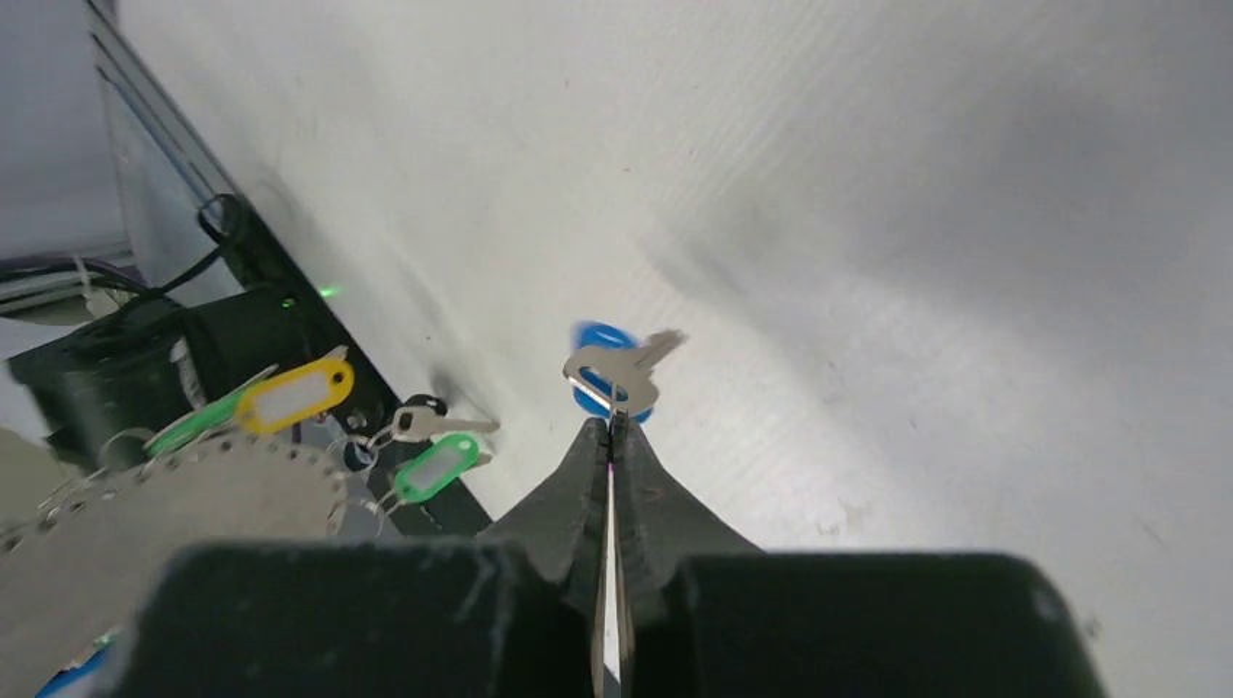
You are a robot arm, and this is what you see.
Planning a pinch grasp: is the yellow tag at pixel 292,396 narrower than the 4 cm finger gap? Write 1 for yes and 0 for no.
1
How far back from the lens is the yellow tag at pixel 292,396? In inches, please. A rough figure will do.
11 in
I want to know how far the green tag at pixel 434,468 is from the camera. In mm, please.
323 mm
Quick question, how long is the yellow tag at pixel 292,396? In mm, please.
55 mm
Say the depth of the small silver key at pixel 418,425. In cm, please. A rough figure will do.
32 cm
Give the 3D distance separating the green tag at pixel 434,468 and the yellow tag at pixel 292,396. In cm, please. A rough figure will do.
8 cm
